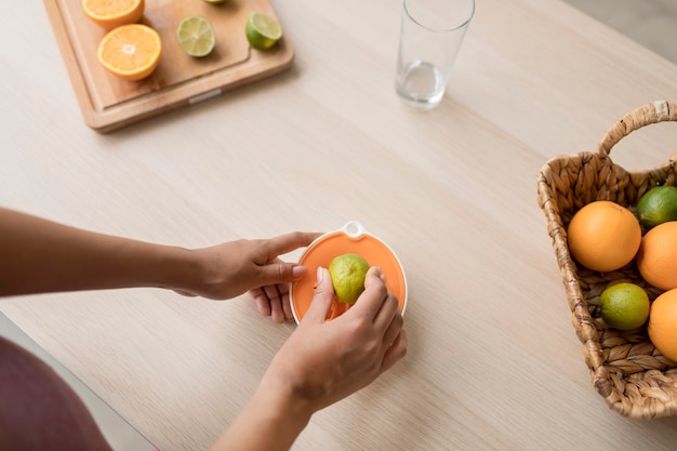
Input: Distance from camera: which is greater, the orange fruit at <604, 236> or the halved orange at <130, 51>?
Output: The halved orange.
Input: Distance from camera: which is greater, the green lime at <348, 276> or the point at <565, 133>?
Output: The point at <565, 133>.
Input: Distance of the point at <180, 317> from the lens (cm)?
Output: 91.9 centimetres.
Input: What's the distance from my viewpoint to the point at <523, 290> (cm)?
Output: 94.9 centimetres.
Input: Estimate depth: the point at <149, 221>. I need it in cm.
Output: 97.1 centimetres.
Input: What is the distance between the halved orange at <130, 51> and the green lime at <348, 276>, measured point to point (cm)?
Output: 39.2 centimetres.
